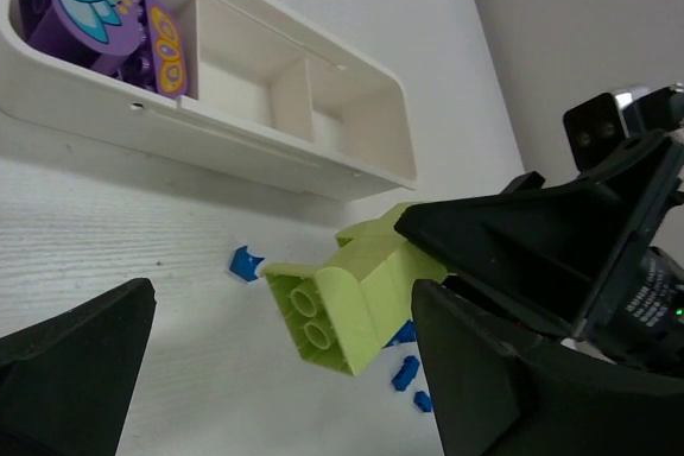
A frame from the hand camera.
Shifting the yellow-green lego at pixel (344,308) which way, right or left in the camera view, would widen the horizontal gap between it and the purple lego at pixel (78,6)? Right
A tray lid slides in from the camera's right side. Which is hidden last: the yellow-green lego at pixel (344,308) or the purple lego at pixel (78,6)? The purple lego
